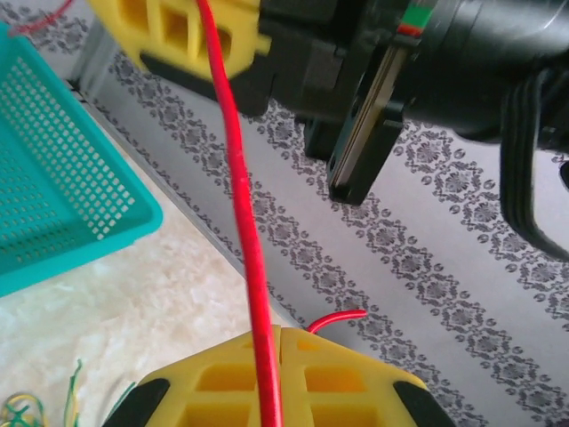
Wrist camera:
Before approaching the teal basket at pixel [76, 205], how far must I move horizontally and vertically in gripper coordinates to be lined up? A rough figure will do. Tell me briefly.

The gripper should go 26 cm left and 11 cm down.

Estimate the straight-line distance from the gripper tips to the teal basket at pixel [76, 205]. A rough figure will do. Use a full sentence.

The distance separating the teal basket at pixel [76, 205] from the fingertips is 44 cm.

